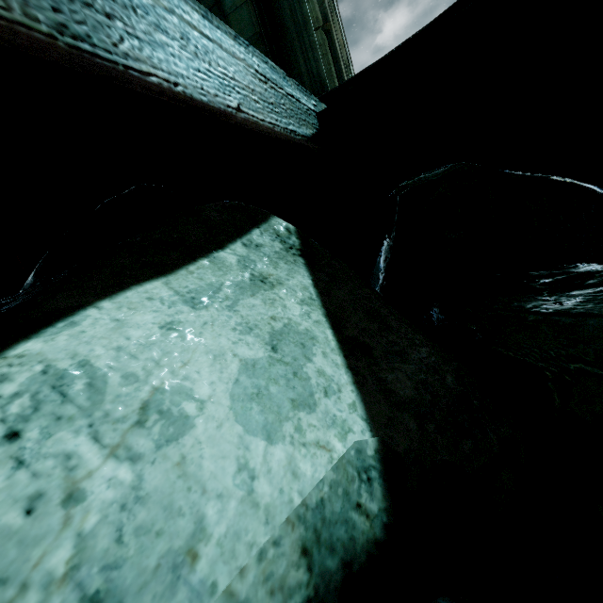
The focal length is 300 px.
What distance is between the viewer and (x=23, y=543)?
1.78 feet

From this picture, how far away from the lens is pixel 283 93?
2.44 metres

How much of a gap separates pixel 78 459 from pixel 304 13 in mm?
5439

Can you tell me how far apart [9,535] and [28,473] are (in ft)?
0.36

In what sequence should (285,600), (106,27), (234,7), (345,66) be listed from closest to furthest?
1. (285,600)
2. (106,27)
3. (234,7)
4. (345,66)

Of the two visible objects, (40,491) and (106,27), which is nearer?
(40,491)

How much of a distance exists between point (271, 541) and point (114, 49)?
162 cm

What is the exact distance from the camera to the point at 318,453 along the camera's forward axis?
914 millimetres

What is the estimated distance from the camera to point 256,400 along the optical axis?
0.97m

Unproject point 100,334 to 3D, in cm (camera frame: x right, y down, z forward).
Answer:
(-65, 11, 97)

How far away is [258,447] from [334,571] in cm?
34

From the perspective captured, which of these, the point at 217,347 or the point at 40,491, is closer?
the point at 40,491

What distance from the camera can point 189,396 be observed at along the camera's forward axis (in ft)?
2.90

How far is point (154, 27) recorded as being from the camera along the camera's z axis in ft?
4.22

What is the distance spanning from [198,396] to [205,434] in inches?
5.0

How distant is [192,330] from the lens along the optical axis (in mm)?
1122

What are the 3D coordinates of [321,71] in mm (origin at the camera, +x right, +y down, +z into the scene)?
(283, -3214, 4207)

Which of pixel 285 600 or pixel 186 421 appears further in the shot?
pixel 186 421

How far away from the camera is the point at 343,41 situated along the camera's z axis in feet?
25.6

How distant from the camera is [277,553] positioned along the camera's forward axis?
686 millimetres

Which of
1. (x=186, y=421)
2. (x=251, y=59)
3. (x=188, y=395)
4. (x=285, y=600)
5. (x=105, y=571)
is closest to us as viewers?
(x=105, y=571)

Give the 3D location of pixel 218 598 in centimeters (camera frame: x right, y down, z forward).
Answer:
(-16, 58, 58)

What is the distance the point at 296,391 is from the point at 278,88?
2.39 meters
